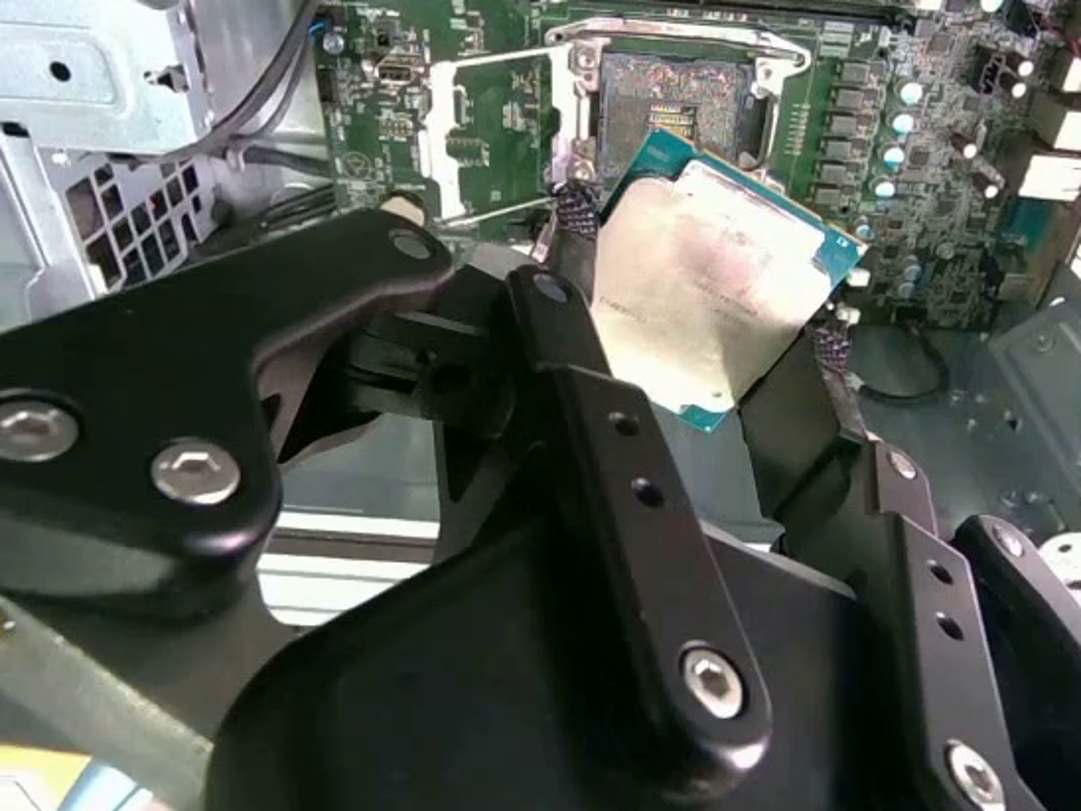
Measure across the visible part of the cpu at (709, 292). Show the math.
Real span ≈ 4.2 cm
Edges: (602, 224), (790, 343)
Apparent span = √((790 − 602)² + (343 − 224)²) = 222 px
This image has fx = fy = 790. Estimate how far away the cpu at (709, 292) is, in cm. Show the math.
Depth = focal length × real span ÷ apparent span = 790 × 4.2 ÷ 222 = 14.9 cm
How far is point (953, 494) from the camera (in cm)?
28.5
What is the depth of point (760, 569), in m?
0.087
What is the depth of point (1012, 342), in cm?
31.3
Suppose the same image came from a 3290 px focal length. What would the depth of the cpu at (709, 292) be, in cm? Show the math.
Depth = focal length × real span ÷ apparent span = 3290 × 4.2 ÷ 222 = 62.2 cm
